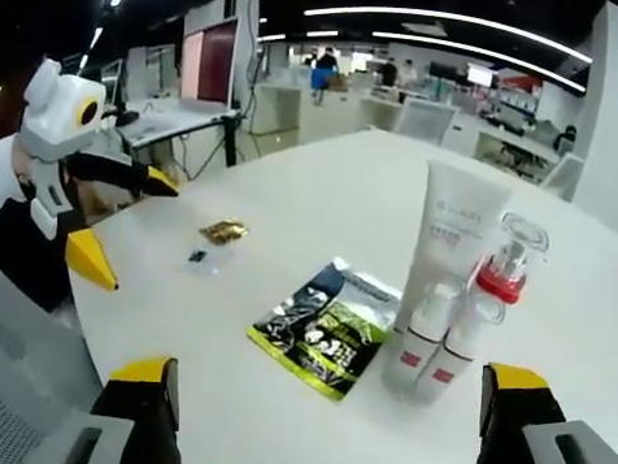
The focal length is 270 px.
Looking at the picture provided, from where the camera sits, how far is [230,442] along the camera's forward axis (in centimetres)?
16.8

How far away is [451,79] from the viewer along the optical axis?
4021 mm

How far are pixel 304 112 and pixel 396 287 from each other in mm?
2887

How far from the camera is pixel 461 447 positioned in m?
0.15

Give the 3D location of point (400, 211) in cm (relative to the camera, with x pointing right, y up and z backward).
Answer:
(17.3, 4.0, -49.9)

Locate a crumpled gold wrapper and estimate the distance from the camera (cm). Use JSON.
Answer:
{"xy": [225, 230], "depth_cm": 42.0}

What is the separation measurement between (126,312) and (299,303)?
0.21m

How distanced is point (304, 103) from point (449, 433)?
3087 millimetres

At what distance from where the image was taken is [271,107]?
3.53 m

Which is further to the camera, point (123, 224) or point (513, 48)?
point (513, 48)

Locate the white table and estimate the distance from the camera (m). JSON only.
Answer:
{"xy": [320, 187], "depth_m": 0.563}

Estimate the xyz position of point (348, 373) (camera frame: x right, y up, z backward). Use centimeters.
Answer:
(3.5, -13.0, -22.7)

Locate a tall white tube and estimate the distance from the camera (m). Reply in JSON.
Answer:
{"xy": [458, 233], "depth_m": 0.166}

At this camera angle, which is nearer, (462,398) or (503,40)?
(462,398)

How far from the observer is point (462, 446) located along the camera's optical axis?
15.5 cm

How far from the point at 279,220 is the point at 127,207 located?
335mm

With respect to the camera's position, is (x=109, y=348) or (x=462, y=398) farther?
(x=109, y=348)

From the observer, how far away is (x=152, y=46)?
3.34 m

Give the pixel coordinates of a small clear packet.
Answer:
[199, 256]

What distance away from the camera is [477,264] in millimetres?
166

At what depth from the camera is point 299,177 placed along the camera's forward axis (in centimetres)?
60.8
